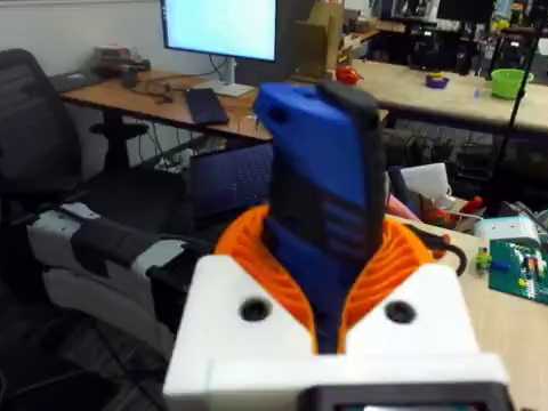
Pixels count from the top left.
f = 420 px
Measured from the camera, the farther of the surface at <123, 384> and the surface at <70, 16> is the surface at <70, 16>.
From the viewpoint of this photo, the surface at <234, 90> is 2.06 m away.
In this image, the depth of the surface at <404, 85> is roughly 2.31 m.
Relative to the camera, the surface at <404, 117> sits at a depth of 2.03 m.
